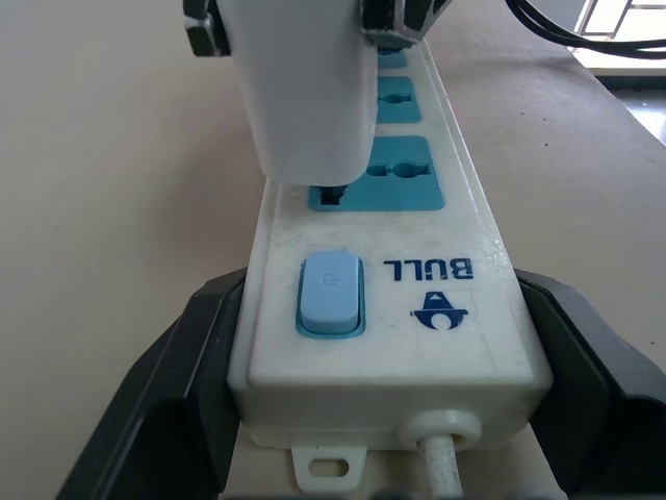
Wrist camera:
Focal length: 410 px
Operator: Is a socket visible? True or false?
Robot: true
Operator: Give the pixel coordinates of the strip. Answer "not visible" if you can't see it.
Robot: x=384, y=313
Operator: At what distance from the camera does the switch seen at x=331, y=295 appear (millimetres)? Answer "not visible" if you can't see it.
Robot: ~81 millimetres
